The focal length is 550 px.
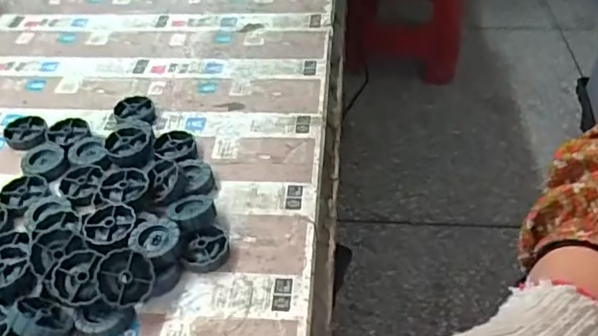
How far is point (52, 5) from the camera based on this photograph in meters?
0.698

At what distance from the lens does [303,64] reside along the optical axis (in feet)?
1.912

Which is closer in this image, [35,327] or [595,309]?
[595,309]

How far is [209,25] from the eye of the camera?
2.104 feet

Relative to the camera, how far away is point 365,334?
1117mm

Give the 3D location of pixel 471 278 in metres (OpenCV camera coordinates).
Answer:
(0.369, 0.237, 1.183)

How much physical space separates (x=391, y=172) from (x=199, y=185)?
0.940 meters

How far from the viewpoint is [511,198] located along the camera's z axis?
1.331m

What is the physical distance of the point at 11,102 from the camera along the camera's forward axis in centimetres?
56.9

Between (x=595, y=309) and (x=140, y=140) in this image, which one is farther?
(x=140, y=140)

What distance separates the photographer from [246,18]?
2.101 feet

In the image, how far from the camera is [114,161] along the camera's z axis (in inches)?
18.96

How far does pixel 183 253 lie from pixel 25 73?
1.086ft

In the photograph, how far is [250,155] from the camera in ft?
1.647

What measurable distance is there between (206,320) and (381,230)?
3.009 ft

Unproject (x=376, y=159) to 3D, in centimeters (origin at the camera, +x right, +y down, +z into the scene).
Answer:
(19.3, -2.0, 137.3)

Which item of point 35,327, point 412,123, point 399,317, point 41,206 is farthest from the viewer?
point 412,123

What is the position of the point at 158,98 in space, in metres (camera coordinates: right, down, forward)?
(-0.144, -0.071, 0.564)

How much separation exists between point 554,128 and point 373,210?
585 mm

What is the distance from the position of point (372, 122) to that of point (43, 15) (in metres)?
0.899

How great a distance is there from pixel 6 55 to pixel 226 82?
0.274 metres

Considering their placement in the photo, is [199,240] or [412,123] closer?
[199,240]

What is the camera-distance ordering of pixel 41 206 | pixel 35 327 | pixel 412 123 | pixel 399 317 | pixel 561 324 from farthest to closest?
pixel 412 123
pixel 399 317
pixel 41 206
pixel 35 327
pixel 561 324
